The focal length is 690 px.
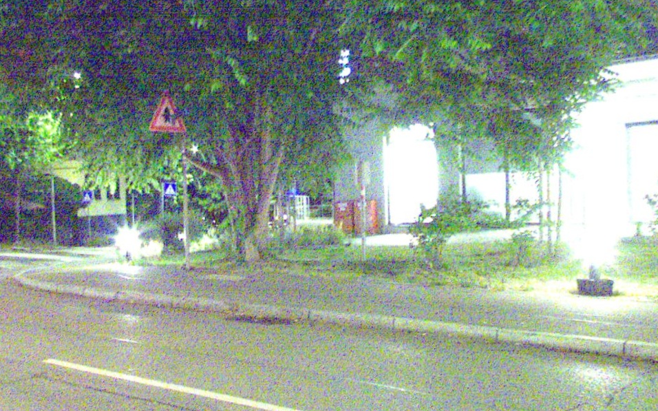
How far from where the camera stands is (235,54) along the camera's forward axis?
943 centimetres

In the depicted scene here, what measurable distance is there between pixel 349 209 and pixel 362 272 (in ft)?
44.2

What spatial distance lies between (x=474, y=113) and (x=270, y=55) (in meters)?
5.21

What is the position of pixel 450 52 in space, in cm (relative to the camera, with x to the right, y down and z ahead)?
(142, -180, 876)

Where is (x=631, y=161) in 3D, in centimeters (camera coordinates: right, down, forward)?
(798, -115, 2050)

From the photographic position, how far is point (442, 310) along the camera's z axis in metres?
8.34

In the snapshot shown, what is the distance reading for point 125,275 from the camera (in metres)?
11.9

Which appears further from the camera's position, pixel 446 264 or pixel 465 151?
pixel 465 151

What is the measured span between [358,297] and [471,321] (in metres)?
1.86

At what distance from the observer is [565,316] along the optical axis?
7.98m

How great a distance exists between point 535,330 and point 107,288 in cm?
617

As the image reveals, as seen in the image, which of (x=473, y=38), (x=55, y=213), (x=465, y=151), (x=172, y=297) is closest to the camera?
(x=473, y=38)

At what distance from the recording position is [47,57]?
1132cm

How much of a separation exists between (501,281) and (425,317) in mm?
2720

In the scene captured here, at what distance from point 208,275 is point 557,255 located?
248 inches

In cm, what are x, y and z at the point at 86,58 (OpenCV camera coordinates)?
(-433, -257, 1179)

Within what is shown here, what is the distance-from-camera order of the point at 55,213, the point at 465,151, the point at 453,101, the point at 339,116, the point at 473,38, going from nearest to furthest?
the point at 473,38
the point at 339,116
the point at 453,101
the point at 465,151
the point at 55,213

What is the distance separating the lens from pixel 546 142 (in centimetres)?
1095

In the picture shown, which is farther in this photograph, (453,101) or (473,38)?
(453,101)

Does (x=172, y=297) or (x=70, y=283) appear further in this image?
(x=70, y=283)

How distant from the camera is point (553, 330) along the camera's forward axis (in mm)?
7405

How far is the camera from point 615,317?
25.6ft

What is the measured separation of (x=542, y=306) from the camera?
28.0 feet
